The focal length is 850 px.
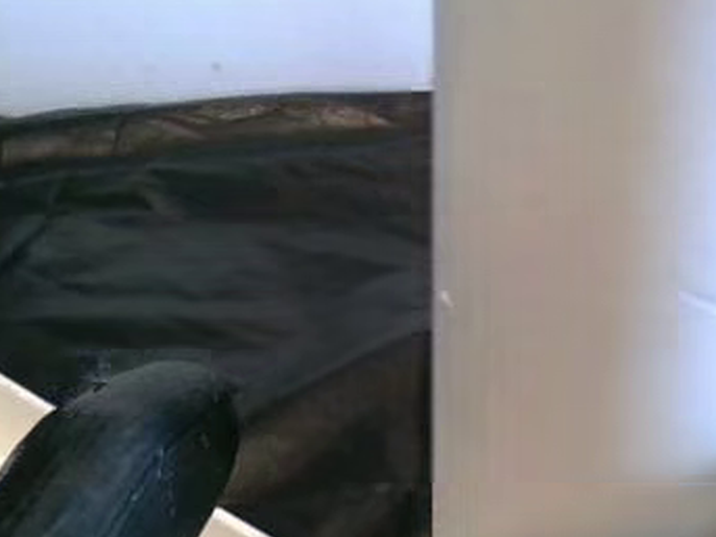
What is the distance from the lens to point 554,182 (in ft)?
0.202

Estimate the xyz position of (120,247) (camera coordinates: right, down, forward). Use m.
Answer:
(-0.096, -0.008, 0.348)

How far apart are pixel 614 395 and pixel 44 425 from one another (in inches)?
1.90

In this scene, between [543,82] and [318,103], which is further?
[318,103]

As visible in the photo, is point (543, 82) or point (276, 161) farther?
point (276, 161)

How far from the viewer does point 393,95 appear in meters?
0.447

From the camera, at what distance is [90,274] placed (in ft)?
1.097

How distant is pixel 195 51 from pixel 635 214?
44.1 cm

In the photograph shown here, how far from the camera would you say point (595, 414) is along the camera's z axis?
6.5 cm

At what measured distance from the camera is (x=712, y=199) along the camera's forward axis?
5.9 cm

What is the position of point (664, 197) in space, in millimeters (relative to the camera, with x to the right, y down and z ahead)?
(22, -5, 59)

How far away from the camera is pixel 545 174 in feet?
0.202

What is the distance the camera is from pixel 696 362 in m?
0.063

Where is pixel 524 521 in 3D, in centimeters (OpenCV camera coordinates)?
(1.5, 2.2, 7.1)

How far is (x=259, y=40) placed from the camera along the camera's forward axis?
0.461 metres

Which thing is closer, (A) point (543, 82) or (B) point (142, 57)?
(A) point (543, 82)

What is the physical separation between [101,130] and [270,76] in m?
0.094

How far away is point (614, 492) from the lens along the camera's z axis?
0.221 ft

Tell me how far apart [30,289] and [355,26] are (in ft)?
0.710

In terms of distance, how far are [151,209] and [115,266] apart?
4.2 centimetres
